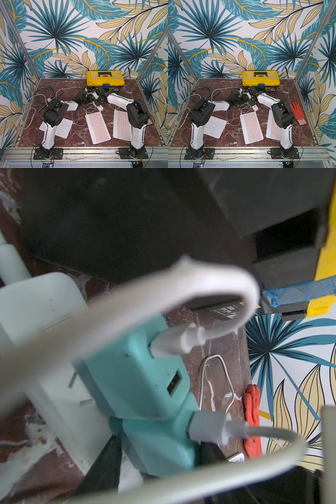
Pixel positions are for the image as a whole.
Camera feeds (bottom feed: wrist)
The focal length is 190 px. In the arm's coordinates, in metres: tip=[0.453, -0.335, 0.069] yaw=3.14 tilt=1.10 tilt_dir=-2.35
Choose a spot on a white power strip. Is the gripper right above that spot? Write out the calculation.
White power strip: at (29, 314)
Where the gripper would land: (158, 441)
Offset right in the picture ≈ -0.053 m
Offset up in the picture ≈ 0.056 m
Picture right, in the arm's axes = (cos(yaw), sin(yaw)) = (cos(3.14), sin(3.14)) = (-1.000, 0.002)
Picture up, in the arm's axes = (-sin(yaw), cos(yaw)) = (-0.002, -1.000)
Move = offset right · picture right + offset up · picture up = -0.053 · (-1.000, 0.002) + 0.056 · (-0.002, -1.000) = (0.053, -0.056) m
Target = tip + move = (0.453, -0.335) + (0.053, -0.056) = (0.506, -0.391) m
Length of the move = √(0.053² + (-0.056)²) = 0.077 m
Lined up (within 0.02 m)? 0.077 ≥ 0.02, so no
